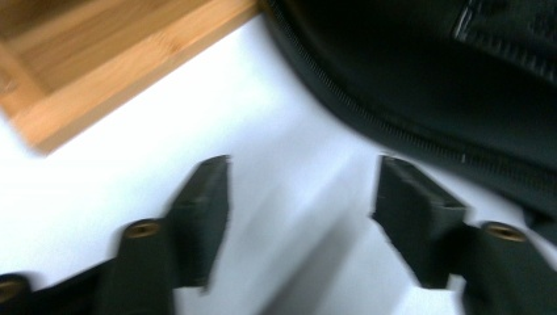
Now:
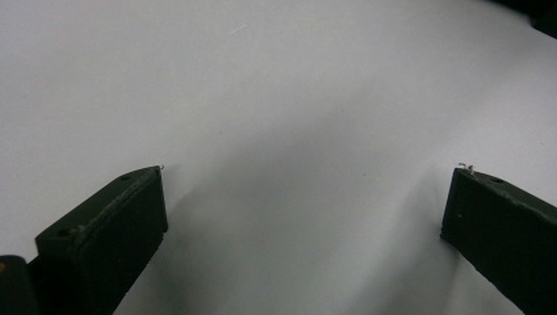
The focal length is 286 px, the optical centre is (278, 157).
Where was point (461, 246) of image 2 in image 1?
on the gripper
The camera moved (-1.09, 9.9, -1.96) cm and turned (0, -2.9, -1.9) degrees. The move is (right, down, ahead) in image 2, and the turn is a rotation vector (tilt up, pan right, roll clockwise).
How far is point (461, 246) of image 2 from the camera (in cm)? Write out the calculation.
In image 1: it moves with the camera, so can't triangulate
Depth ≈ 8.7 cm
